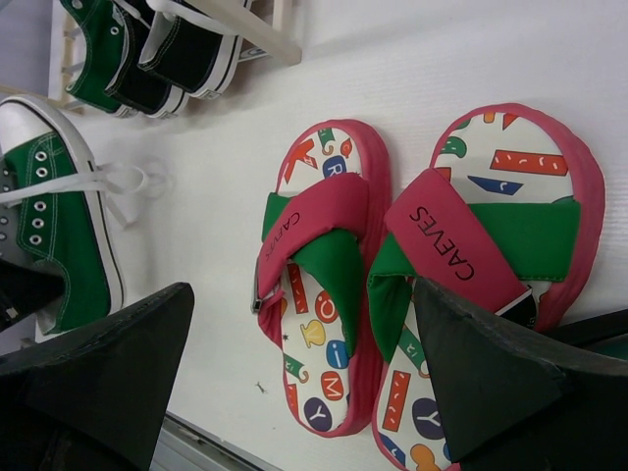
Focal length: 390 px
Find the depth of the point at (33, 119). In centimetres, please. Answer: 39.8
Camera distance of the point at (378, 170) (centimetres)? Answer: 29.2
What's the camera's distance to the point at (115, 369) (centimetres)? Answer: 9.2
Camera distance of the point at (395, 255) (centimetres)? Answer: 21.2
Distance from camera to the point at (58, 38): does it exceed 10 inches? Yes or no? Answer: yes
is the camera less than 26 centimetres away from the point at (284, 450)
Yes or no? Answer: no
